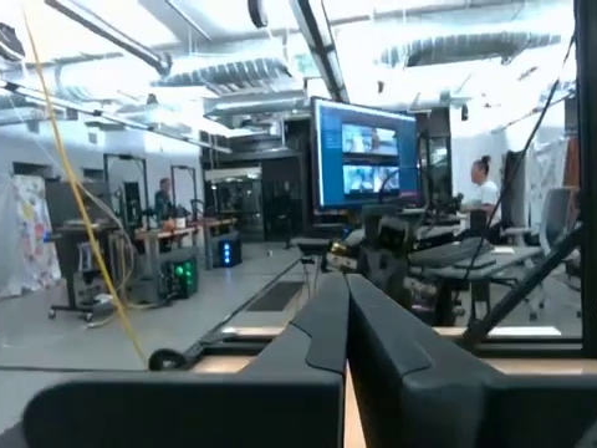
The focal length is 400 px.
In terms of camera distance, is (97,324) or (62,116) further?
(62,116)

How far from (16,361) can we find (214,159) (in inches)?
141.35

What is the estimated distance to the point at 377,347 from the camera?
0.233 ft

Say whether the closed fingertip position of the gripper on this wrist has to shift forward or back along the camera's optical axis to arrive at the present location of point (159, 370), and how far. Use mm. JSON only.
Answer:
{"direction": "forward", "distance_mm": 629}

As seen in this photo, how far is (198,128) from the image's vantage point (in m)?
5.872

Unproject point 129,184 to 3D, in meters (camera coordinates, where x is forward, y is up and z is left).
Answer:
(5.348, 0.516, 2.219)

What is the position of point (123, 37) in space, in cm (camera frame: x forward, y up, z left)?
(459.2, 210.9, 197.9)

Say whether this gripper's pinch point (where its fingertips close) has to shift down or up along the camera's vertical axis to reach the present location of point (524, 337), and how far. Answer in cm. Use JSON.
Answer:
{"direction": "down", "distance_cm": 20.0}

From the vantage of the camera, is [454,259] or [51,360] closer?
[454,259]

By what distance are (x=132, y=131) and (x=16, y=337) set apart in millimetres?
3049

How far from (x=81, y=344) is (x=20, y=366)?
1.623 feet

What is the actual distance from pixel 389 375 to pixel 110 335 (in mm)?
4104

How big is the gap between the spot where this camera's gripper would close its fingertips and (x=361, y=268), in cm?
50.2

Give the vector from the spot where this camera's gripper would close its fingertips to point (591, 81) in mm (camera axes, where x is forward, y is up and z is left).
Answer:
(546, 256, -474)

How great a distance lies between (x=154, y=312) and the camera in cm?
435.5

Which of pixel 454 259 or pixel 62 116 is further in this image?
pixel 62 116

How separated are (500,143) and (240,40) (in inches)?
135.46

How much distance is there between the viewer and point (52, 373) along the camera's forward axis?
9.448 feet

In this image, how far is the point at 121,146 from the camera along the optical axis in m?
5.593

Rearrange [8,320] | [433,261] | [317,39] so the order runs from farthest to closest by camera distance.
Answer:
[8,320], [317,39], [433,261]

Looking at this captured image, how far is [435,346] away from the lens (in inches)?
2.60

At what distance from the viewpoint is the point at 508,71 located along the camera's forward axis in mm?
4833

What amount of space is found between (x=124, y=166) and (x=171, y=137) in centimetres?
78.6

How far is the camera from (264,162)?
19.539ft

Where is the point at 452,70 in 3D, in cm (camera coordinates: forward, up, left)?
(500.1, 192.1, -192.5)

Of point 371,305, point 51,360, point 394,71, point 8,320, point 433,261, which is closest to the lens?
point 371,305

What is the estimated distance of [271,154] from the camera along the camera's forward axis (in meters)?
5.935
